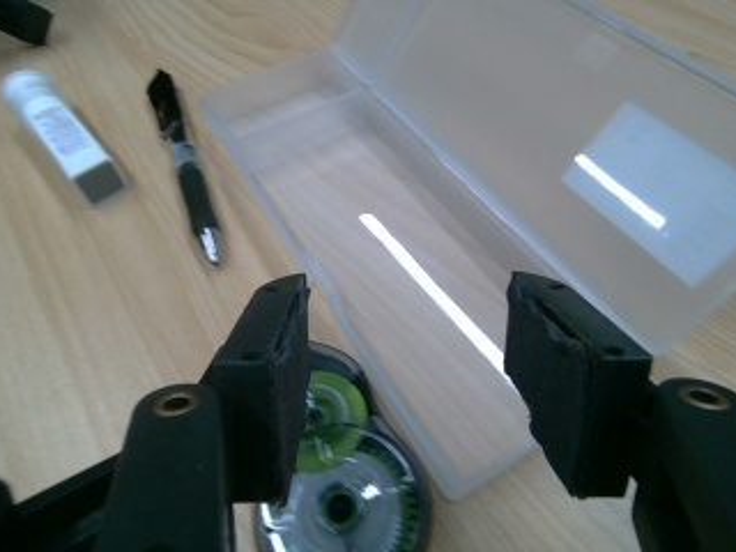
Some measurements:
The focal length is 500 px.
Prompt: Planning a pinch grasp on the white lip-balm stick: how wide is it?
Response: 0.020 metres

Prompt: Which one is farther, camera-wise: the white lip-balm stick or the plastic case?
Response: The white lip-balm stick

